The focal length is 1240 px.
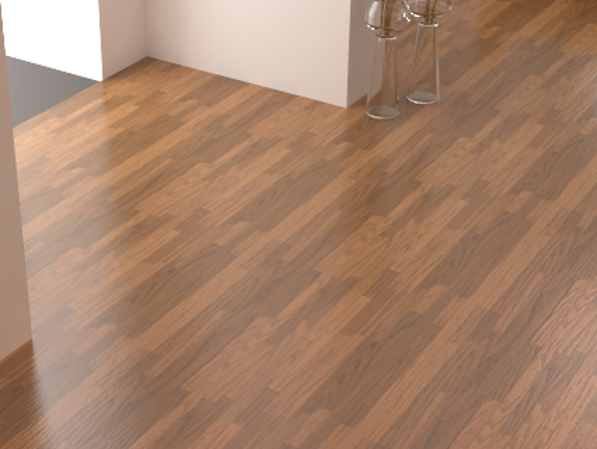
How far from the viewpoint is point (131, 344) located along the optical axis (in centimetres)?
400

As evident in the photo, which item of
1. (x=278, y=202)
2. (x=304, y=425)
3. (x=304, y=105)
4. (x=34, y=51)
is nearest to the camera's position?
(x=304, y=425)

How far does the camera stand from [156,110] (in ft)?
18.1

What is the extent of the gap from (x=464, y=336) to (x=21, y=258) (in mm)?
1438

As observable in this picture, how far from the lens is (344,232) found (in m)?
4.64

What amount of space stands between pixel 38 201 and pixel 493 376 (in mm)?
1917

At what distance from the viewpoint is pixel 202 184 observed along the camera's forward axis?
16.2ft

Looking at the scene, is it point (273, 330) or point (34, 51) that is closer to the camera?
point (273, 330)

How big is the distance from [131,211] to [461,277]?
1277 mm

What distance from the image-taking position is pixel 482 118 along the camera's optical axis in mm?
5511

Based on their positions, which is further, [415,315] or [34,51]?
[34,51]

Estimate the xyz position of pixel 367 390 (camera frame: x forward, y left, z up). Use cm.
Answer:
(383, -21, -50)

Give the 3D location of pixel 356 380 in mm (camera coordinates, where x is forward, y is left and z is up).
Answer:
(3867, -175, -476)

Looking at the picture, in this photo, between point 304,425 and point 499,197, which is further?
point 499,197

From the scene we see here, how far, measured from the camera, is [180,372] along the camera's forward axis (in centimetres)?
388

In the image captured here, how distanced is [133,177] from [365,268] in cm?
111

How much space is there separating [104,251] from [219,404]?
38.2 inches

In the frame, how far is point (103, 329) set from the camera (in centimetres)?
406

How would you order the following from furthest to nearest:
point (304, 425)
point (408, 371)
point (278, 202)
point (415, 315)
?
point (278, 202)
point (415, 315)
point (408, 371)
point (304, 425)

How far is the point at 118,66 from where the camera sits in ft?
19.3

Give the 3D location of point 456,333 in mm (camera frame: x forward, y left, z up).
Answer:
(4099, -508, -349)

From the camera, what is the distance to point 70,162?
508cm

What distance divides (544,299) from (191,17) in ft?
7.81
